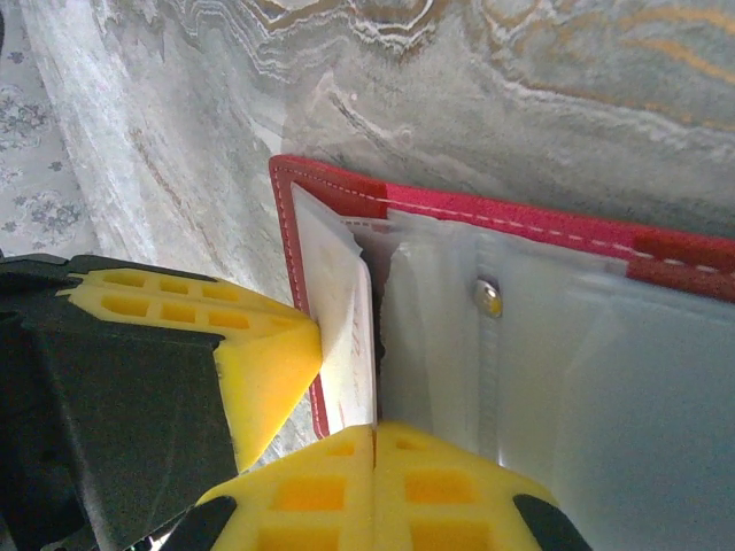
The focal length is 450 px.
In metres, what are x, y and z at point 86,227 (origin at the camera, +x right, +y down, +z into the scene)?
(-0.345, -0.059, 0.543)

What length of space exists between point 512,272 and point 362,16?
56 millimetres

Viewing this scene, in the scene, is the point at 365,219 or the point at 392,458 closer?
the point at 392,458

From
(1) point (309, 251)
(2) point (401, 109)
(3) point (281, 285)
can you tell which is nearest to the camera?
(2) point (401, 109)

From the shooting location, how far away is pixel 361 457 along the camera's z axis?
0.247 ft

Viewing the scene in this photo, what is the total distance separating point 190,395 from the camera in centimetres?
9.8

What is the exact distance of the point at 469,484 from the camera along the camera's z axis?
2.69 inches

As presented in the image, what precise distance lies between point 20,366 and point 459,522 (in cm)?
8.8

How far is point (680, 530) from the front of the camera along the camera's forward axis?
6.5 centimetres

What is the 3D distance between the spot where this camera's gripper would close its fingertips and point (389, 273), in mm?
36

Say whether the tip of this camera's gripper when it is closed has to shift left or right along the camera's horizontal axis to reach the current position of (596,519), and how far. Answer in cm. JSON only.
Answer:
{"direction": "right", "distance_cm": 3.8}

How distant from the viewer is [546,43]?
0.199ft

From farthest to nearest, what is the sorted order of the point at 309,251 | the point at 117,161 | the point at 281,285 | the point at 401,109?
the point at 117,161
the point at 281,285
the point at 309,251
the point at 401,109

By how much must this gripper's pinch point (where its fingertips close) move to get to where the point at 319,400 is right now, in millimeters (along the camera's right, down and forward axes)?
(-17, 6, 55)

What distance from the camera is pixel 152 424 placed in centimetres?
9.7

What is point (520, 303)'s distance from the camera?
2.92 inches

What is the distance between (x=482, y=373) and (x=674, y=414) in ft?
0.106

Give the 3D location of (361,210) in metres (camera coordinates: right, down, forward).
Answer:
(-0.002, -0.014, 0.099)

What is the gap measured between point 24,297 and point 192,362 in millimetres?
42

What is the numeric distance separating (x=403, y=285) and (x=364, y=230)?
1.6 cm

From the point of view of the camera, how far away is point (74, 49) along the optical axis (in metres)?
0.296

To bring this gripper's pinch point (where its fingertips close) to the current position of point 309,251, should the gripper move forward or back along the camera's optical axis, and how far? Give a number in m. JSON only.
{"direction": "forward", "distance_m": 0.028}

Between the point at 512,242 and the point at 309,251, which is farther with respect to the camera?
the point at 309,251

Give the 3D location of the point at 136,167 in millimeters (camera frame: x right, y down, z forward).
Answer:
(-140, -66, 268)

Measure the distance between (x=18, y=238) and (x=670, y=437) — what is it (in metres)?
0.635

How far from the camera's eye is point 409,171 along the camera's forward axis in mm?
89
